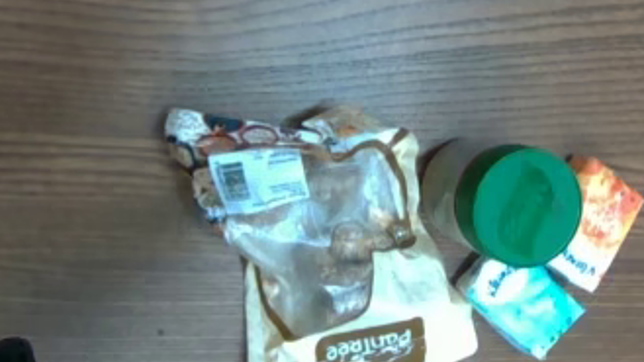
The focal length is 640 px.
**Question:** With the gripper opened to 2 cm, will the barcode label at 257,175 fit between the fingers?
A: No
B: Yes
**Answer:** A

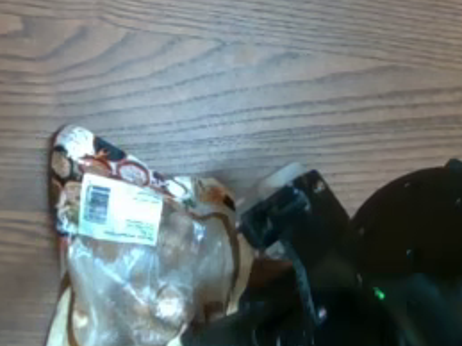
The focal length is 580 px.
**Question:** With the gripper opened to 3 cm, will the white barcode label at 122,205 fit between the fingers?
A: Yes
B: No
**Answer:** B

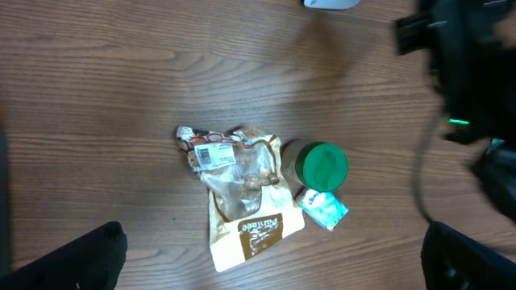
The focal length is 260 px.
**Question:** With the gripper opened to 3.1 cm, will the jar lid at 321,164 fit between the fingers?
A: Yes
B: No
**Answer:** B

